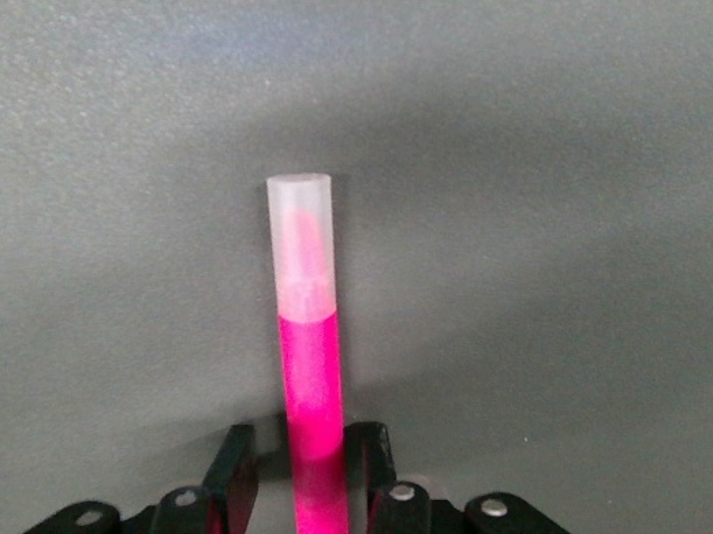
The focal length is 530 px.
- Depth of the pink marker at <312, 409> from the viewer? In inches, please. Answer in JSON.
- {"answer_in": 5.6}
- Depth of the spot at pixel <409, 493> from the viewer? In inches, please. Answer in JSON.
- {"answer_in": 4.6}
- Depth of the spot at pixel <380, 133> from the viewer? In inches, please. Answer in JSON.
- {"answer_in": 5.4}
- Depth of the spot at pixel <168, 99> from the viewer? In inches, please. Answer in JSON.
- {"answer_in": 5.2}
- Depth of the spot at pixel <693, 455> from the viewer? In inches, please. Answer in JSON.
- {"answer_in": 6.8}
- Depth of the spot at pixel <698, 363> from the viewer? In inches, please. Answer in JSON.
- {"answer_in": 6.4}
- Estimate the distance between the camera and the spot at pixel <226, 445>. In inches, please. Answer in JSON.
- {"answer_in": 5.7}
